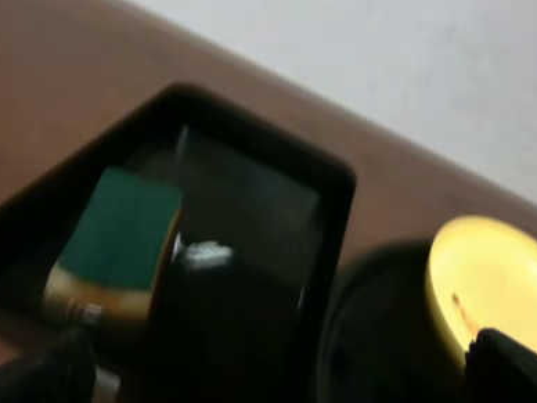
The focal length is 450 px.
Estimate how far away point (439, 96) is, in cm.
57.9
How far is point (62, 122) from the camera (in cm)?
36.6
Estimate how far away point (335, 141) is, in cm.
53.4
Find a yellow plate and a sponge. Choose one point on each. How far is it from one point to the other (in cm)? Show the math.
Yellow plate: at (501, 284), depth ≈ 40.7 cm
Sponge: at (116, 252), depth ≈ 25.3 cm
Difference in the image plane ≈ 29.7 cm
Depth difference = 40.7 − 25.3 = 15.4 cm
Straight-line distance = √(difference in the image plane² + depth difference²) = √(29.7² + 15.4²) = 33.5 cm
